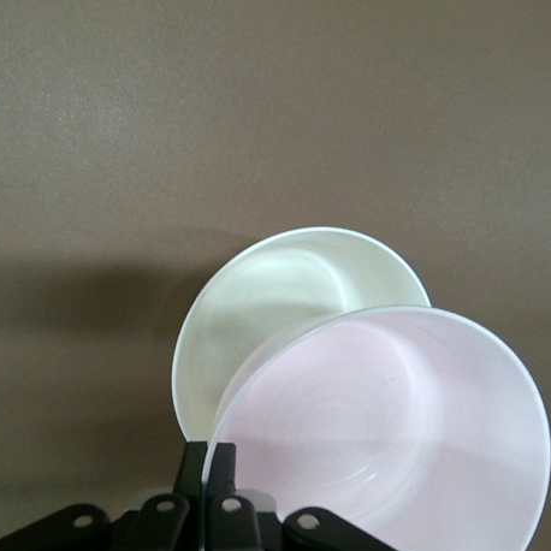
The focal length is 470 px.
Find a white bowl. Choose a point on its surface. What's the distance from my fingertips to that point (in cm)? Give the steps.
Where the fingertips would meet: at (209, 470), depth ~ 16.4 cm
White bowl: at (300, 276), depth ~ 22.4 cm
Ahead = object depth - fingertip depth = 22.4 - 16.4 = 6.0 cm
Right of the fingertips ~ 4.0 cm
Down from the fingertips ~ -7.1 cm
Distance = sqrt(ahead**2 + right**2 + down**2) = sqrt(6.0**2 + 4.0**2 + (-7.1)**2) = 10.1 cm
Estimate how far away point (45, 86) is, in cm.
19.0
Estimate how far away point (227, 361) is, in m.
0.22
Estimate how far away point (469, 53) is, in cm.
23.4
